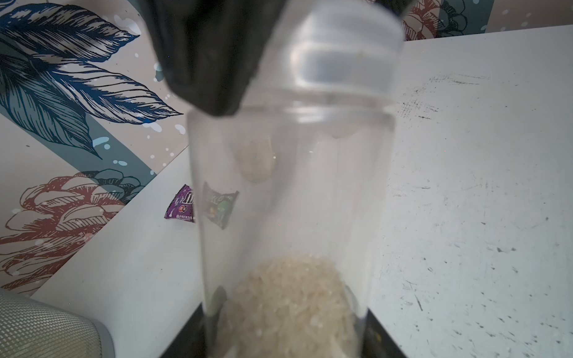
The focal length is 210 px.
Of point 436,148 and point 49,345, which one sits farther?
point 436,148

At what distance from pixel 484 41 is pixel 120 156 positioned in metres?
0.749

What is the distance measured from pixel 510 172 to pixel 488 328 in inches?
6.28

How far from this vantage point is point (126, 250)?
0.340m

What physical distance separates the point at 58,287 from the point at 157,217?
180 mm

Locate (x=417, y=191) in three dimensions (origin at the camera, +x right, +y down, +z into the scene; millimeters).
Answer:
(155, 13, 253)

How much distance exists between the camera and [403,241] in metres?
0.223

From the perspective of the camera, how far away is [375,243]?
231 millimetres

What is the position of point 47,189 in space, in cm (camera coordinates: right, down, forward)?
(-43.1, 1.7, 36.3)

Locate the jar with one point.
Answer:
(288, 193)

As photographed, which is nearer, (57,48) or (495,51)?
(57,48)

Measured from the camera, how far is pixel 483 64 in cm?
35.6

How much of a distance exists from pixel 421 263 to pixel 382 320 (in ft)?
0.208

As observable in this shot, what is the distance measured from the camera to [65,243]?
0.395 metres

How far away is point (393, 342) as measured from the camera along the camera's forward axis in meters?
0.066

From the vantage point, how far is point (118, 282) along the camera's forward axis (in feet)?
0.995

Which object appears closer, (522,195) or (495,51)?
(522,195)

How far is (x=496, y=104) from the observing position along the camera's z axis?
296 mm
